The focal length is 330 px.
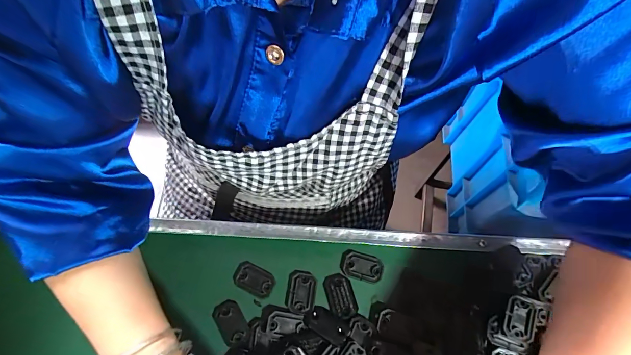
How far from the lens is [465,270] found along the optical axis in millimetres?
358

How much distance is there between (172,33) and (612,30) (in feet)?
0.81

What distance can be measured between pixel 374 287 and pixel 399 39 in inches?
9.65

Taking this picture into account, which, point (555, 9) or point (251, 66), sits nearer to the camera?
point (555, 9)

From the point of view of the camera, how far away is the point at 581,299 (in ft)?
0.77

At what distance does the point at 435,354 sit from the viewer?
31.1 centimetres

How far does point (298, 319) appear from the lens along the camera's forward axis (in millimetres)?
333

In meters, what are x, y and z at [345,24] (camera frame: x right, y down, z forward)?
(0.015, -0.077, 0.170)

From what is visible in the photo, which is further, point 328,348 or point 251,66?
point 328,348

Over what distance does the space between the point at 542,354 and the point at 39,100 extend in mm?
385

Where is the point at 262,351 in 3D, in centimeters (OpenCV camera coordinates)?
(-5.3, 17.4, 31.9)

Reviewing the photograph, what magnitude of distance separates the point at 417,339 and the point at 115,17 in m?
0.35

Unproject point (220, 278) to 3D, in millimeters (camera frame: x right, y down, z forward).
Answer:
(-104, 110, 350)

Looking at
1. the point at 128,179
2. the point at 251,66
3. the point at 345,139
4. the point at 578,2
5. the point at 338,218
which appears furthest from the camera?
the point at 338,218

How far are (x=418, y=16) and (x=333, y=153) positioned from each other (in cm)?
12.2

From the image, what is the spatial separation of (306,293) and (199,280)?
0.12m

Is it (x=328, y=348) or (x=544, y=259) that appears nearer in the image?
(x=328, y=348)

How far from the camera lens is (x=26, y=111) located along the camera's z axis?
212 millimetres

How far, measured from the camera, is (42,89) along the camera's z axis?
20.5 cm

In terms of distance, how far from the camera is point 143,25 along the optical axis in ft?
0.63

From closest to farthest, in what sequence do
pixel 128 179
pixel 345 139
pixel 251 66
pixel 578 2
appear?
pixel 578 2
pixel 251 66
pixel 345 139
pixel 128 179

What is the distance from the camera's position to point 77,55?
0.593 feet

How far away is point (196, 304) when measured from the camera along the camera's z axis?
33.3 cm
